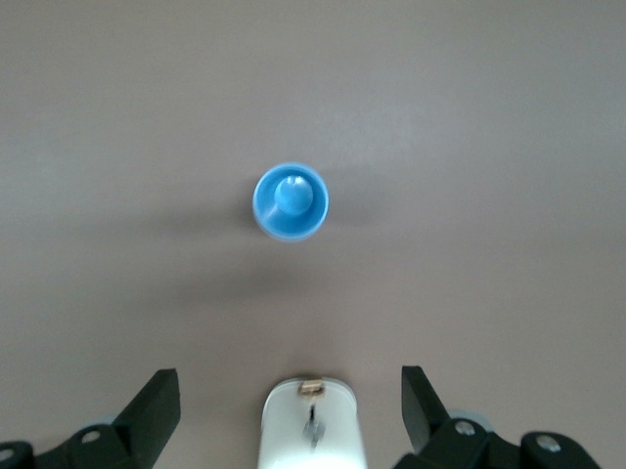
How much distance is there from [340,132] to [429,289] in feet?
0.83

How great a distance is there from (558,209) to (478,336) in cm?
21.2

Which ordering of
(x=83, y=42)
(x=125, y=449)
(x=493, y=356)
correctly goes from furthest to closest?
(x=493, y=356)
(x=83, y=42)
(x=125, y=449)

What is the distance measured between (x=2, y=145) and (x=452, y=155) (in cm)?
59.7

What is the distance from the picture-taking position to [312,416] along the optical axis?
47.2 cm

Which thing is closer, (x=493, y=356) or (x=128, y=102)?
(x=128, y=102)

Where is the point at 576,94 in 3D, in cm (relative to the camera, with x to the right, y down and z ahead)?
(34.5, -18.8, 49.5)

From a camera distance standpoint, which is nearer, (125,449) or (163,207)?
(125,449)

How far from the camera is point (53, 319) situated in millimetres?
538

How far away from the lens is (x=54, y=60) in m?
0.48

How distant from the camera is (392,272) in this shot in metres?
0.54

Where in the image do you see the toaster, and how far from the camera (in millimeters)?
(311, 425), 467 millimeters

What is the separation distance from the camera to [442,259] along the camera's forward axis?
0.53 metres

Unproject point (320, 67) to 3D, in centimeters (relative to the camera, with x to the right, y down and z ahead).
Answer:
(0.6, -21.6, 48.4)

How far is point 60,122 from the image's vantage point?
491 millimetres

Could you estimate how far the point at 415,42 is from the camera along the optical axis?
480 millimetres

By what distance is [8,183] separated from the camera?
50.3 centimetres

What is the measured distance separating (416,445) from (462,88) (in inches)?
18.73
